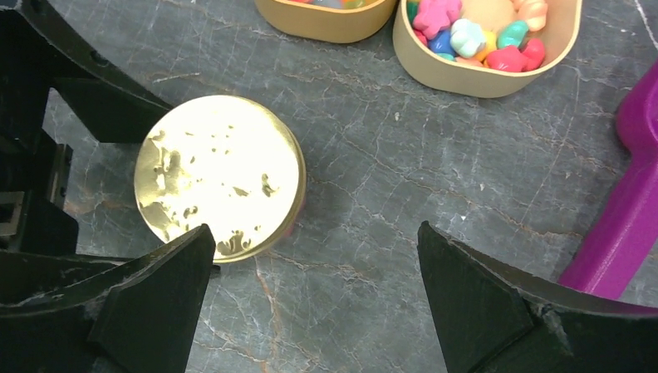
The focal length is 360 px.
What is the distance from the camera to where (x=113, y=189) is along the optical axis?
0.24 m

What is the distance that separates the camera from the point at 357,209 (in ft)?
0.77

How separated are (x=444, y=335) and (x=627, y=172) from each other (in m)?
0.18

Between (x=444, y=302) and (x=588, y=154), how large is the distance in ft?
0.63

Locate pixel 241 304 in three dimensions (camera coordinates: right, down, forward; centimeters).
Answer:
(-5.6, 7.5, 22.6)

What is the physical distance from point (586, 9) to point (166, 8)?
298mm

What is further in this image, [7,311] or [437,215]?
[437,215]

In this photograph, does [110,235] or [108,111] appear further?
[110,235]

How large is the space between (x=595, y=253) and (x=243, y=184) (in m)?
0.20

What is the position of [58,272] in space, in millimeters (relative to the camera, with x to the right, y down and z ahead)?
(-104, 33, 134)

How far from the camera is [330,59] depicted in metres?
0.25

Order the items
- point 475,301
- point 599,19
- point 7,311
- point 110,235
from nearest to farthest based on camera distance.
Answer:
point 7,311 < point 475,301 < point 110,235 < point 599,19

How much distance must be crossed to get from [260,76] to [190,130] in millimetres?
91

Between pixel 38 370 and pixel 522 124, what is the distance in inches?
10.57

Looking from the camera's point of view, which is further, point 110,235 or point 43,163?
point 110,235

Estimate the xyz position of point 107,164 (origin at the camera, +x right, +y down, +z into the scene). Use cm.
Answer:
(-15.1, -1.5, 23.9)

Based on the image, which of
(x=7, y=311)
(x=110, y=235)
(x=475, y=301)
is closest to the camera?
(x=7, y=311)

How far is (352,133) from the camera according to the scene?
0.798ft

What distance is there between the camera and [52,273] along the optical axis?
131mm

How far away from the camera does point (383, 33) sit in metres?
0.25

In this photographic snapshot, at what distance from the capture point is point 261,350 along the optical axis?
0.728 ft

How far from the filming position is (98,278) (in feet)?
0.29

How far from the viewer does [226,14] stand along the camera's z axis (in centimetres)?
25.6
